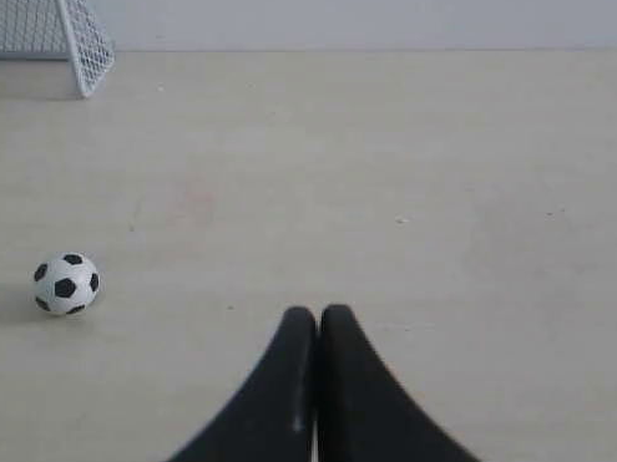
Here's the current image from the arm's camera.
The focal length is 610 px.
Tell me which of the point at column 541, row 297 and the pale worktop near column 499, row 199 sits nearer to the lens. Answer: point at column 541, row 297
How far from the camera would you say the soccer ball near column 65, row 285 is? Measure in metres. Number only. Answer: 0.344
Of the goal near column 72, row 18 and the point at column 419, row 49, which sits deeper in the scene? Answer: point at column 419, row 49
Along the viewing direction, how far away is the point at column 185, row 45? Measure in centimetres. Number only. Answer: 65.6
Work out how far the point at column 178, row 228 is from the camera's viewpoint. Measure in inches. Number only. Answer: 16.7
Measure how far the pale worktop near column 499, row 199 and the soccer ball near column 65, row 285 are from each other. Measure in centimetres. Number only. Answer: 29.2
